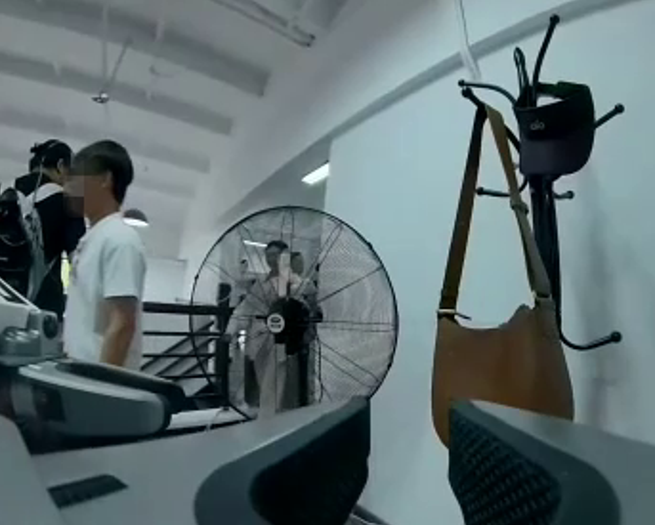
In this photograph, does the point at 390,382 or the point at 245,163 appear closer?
the point at 390,382

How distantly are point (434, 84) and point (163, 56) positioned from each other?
2989mm

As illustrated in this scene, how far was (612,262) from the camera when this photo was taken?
1.671ft

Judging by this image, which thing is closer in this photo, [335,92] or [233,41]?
[335,92]

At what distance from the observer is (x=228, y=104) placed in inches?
140.14

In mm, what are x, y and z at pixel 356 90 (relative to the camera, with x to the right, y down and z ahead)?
(133, -1029, 1575)

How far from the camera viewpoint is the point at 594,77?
1.785 feet

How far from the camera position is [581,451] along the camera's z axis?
48 millimetres

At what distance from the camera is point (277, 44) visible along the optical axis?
251.2 cm

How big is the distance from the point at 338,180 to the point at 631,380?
62.96 inches

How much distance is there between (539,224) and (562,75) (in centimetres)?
66.8

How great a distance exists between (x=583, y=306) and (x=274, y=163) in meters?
2.44

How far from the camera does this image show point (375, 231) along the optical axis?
4.322 feet

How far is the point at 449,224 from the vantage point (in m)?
0.97

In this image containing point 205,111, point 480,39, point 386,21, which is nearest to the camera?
point 480,39

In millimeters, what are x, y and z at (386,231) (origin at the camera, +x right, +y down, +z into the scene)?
(259, -136, 1254)

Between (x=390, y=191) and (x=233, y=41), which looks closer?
(x=390, y=191)

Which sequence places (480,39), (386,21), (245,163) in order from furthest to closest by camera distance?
(245,163)
(386,21)
(480,39)

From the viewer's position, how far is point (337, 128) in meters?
1.70

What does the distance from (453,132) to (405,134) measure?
27.8cm

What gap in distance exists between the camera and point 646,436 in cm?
36.2

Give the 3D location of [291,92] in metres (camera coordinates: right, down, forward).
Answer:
(-0.391, -1.556, 2.489)

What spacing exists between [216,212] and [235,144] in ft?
3.18
